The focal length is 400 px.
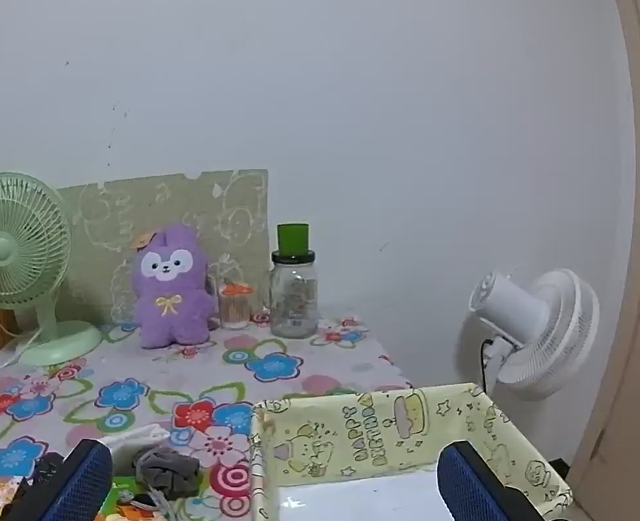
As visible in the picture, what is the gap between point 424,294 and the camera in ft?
2.812

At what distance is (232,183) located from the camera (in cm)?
73.0

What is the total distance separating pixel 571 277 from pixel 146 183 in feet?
2.755

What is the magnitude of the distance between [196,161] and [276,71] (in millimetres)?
230

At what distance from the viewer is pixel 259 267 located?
2.528 feet

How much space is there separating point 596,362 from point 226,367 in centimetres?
114.9

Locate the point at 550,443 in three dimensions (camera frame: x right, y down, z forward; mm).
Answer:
(798, 564, 1082)

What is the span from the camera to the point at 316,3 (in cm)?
69.1

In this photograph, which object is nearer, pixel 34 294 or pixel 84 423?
pixel 84 423

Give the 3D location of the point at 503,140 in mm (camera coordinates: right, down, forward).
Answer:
(421, -286, 829)

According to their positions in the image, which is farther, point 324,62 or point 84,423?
point 324,62

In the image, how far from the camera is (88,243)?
0.686 metres

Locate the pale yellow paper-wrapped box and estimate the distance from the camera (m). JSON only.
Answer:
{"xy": [398, 493], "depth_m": 0.298}

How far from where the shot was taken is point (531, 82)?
817mm

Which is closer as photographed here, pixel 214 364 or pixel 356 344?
pixel 214 364

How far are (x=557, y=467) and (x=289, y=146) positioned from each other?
1350 mm

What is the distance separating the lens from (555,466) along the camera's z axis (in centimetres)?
110.9

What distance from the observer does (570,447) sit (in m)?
1.102
